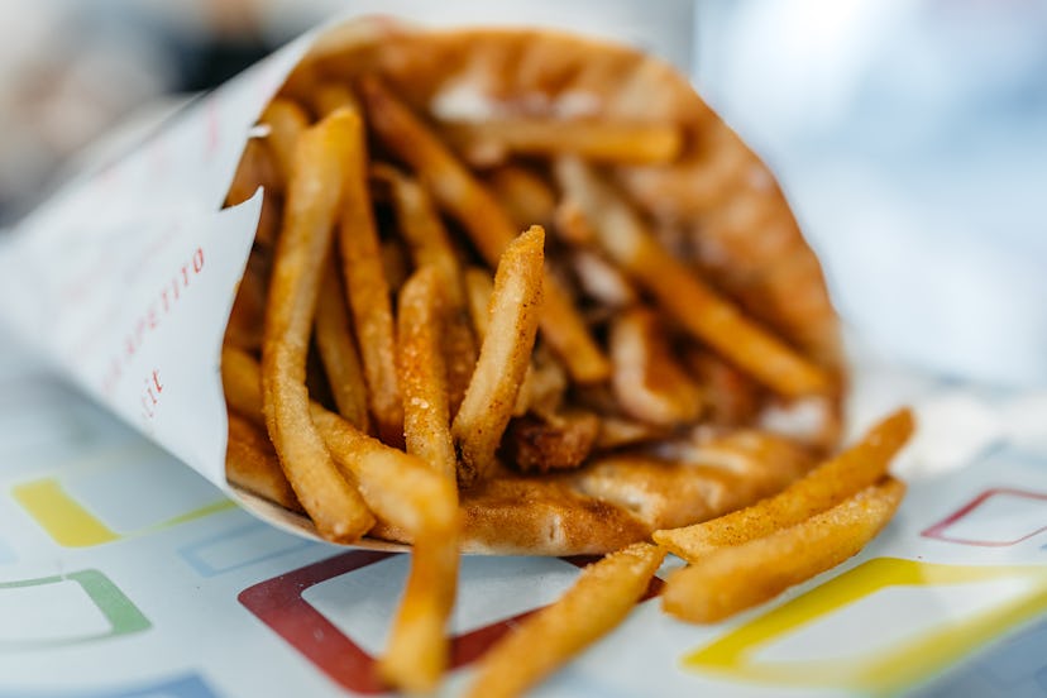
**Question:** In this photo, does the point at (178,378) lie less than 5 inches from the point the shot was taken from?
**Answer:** no

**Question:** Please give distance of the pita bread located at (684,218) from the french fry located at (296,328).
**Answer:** Estimated: 4.1 inches.

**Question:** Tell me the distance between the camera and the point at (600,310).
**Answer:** That's 11.3 inches.

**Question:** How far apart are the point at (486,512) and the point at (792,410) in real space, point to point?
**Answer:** Close to 3.6 inches.

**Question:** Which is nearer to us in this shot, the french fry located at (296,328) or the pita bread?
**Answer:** The french fry is nearer the lens.

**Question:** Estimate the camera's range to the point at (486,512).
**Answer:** Estimated at 8.7 inches.

